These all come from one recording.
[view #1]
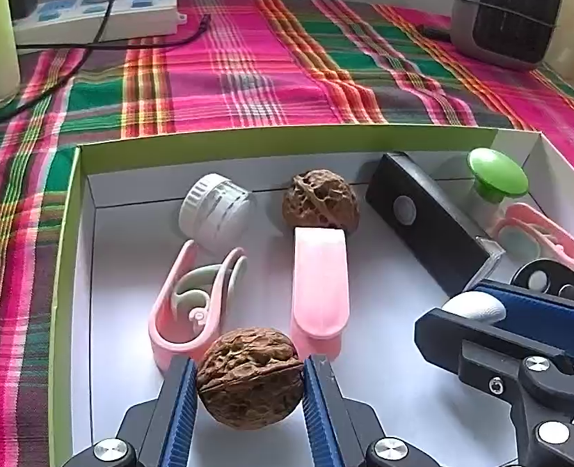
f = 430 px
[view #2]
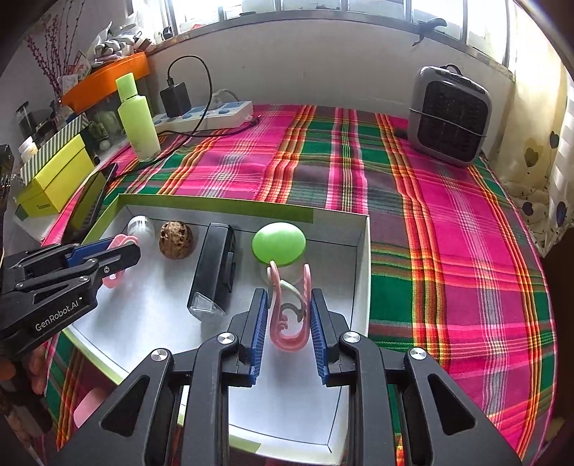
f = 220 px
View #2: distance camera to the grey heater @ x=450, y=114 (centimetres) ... 18.8
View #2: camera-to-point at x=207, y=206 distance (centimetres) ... 16.8
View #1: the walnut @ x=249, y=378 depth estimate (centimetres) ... 10.5
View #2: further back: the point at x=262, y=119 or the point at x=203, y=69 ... point at x=203, y=69
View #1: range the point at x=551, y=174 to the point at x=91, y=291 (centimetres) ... 23.9
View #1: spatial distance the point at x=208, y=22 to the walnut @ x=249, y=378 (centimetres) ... 34.0
